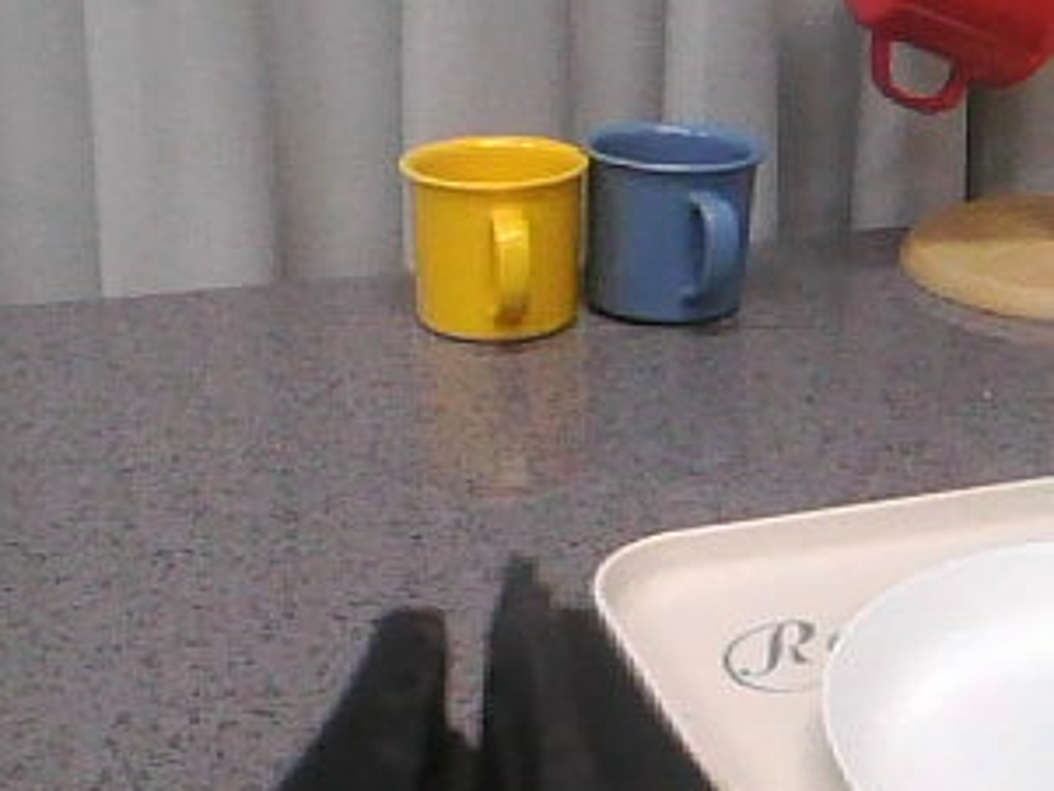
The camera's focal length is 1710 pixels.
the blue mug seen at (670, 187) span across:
6.7 centimeters
